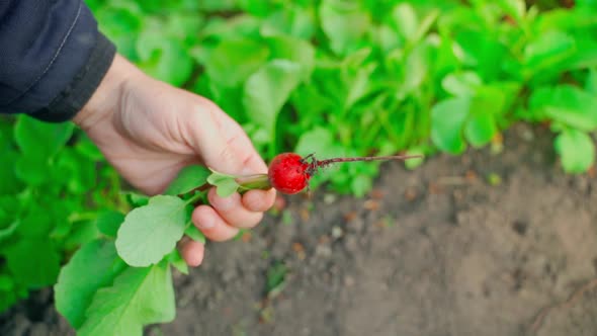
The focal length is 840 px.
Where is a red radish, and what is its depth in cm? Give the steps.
Pixel: (302, 169)
Edge pixels: (269, 175), (419, 155)
Apparent size = √((419 - 269)² + (175 - 155)²) = 151 px
True size ≈ 9.3 cm
Distance from the camera = focal length × true size / apparent size = 840 × 9.3 / 151 = 51.7 cm
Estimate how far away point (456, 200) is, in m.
0.775
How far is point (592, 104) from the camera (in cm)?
74.4
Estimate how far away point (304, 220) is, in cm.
76.3
